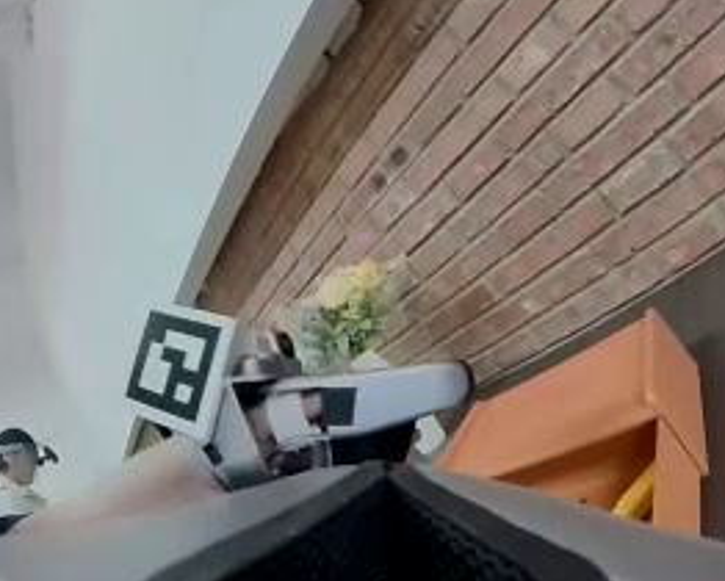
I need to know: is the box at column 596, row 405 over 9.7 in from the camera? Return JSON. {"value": true}
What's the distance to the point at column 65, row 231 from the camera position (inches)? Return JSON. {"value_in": 67}
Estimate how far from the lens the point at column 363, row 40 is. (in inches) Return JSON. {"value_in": 26}
